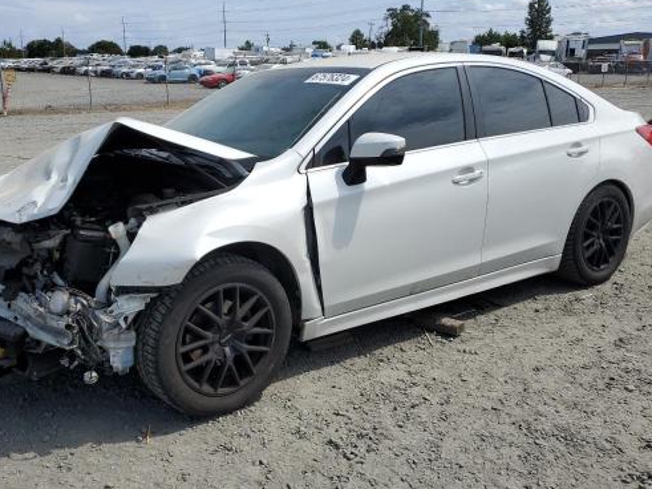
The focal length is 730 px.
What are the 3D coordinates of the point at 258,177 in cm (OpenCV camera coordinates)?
(-34, -34, 363)

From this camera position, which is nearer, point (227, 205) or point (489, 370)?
point (227, 205)

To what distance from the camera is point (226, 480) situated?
3.10 metres

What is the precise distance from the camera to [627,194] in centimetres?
546

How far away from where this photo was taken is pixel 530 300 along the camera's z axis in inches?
206

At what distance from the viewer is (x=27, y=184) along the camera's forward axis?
149 inches

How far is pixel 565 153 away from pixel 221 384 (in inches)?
112

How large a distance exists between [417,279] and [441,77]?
1.26 m

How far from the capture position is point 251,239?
3.49m

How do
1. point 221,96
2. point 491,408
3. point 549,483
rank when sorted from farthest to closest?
1. point 221,96
2. point 491,408
3. point 549,483

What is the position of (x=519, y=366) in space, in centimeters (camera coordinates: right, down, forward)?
(110, 69, 420)

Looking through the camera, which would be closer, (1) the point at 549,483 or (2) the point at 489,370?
(1) the point at 549,483

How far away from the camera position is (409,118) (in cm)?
426

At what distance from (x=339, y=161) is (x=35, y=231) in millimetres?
1586

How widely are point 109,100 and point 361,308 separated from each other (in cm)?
2755

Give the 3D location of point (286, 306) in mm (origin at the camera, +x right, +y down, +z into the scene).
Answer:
(-202, 312, 3667)

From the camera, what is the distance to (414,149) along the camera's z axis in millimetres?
4217

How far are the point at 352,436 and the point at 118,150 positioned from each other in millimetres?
2138

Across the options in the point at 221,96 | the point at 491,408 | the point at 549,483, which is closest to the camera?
the point at 549,483

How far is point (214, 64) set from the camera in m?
56.7

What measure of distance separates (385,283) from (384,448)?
3.38 feet

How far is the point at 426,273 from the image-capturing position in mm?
4285
